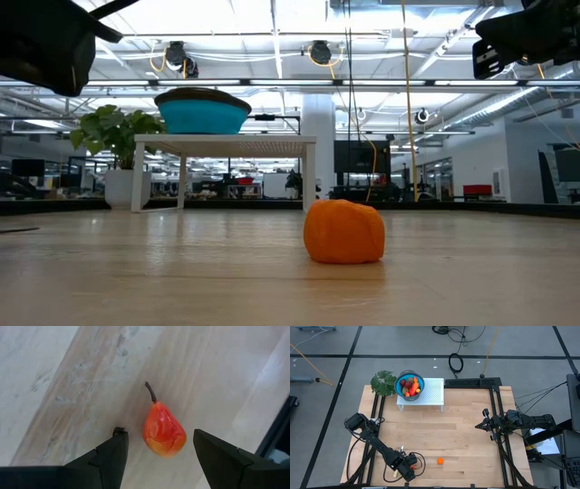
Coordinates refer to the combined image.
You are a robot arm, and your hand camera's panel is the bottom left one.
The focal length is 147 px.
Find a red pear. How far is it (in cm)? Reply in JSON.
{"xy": [164, 429], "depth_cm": 8.5}
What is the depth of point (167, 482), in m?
0.12
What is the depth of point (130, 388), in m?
0.10
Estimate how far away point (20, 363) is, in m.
0.08
